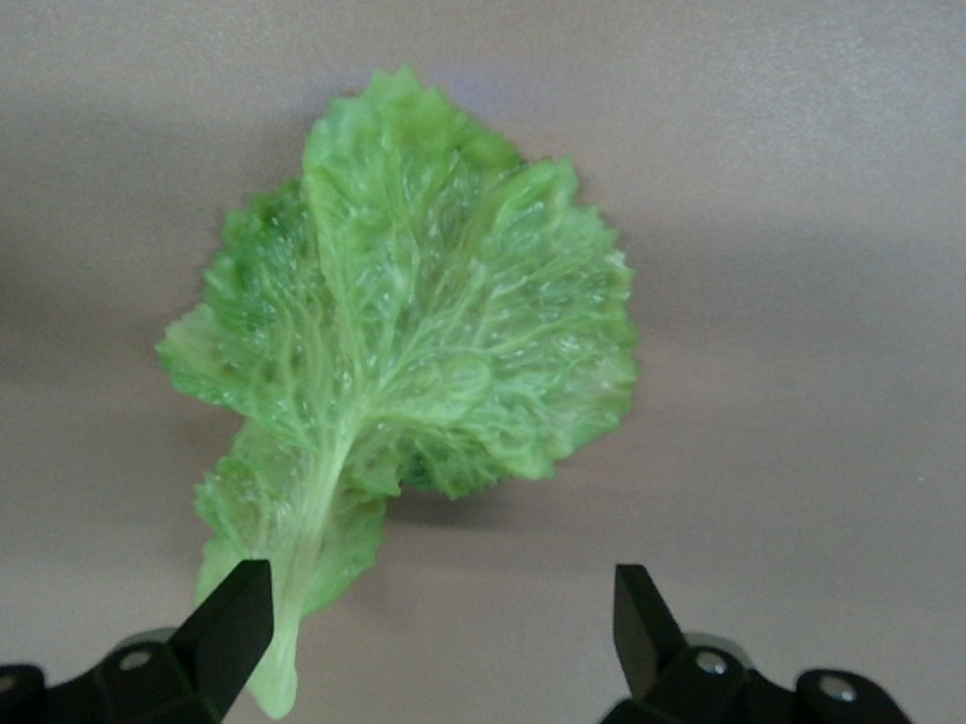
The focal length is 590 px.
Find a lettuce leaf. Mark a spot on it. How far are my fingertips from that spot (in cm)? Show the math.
Where the fingertips would meet: at (448, 577), depth ≈ 16.4 cm
Lettuce leaf: at (400, 340), depth ≈ 15.0 cm
Ahead = object depth − fingertip depth = 15.0 − 16.4 = -1.4 cm
Right of the fingertips ≈ -1.1 cm
Down from the fingertips ≈ -6.6 cm
Total distance = √(ahead² + right² + down²) = √((-1.4)² + (-1.1)² + (-6.6)²) = 6.8 cm
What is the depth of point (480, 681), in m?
0.230
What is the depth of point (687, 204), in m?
0.161
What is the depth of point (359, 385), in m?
0.152
